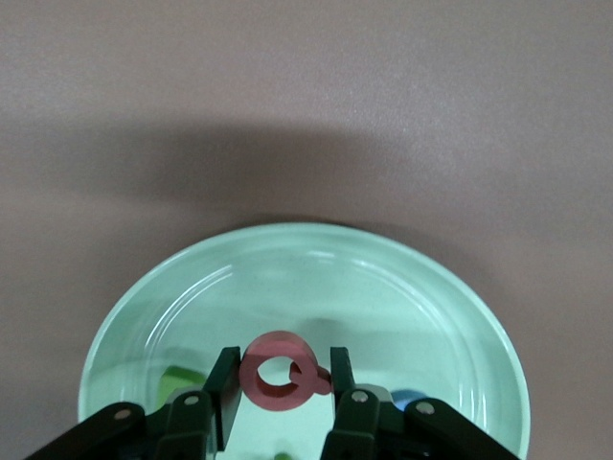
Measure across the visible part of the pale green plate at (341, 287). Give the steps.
Physical size ≈ 16.6 cm
Opposite edges: (110, 313), (513, 348)
Size in the image = √((513 - 110)² + (348 - 313)²) = 405 px
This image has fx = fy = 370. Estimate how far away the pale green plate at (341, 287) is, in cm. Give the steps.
Depth = focal length · physical size / size in the image = 370 · 16.6 / 405 = 15.2 cm
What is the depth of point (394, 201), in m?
0.16
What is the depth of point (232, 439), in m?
0.19
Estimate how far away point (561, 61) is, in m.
0.15
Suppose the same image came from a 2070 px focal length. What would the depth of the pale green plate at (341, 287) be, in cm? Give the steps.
Depth = focal length · physical size / size in the image = 2070 · 16.6 / 405 = 84.8 cm
